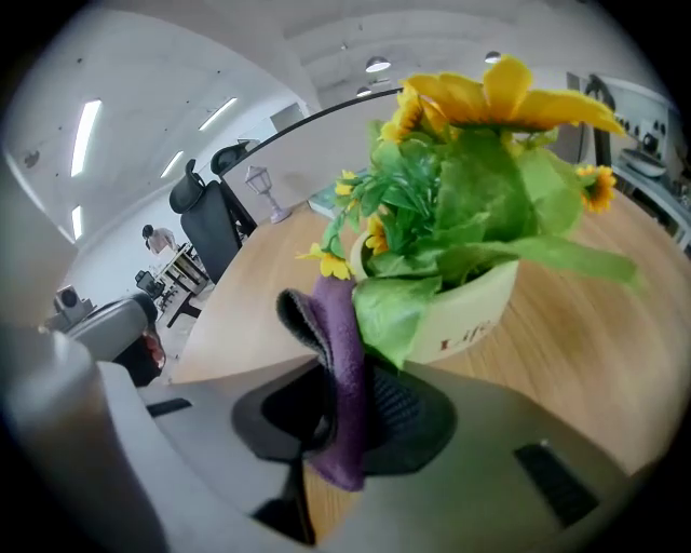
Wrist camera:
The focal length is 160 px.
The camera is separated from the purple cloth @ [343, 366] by 8.8 centimeters.
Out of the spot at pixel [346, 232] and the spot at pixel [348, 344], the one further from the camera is the spot at pixel [346, 232].
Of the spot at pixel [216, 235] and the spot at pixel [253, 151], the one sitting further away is the spot at pixel [216, 235].
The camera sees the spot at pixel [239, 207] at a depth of 56.3 centimeters.
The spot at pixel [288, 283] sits 24.7 centimeters from the camera.
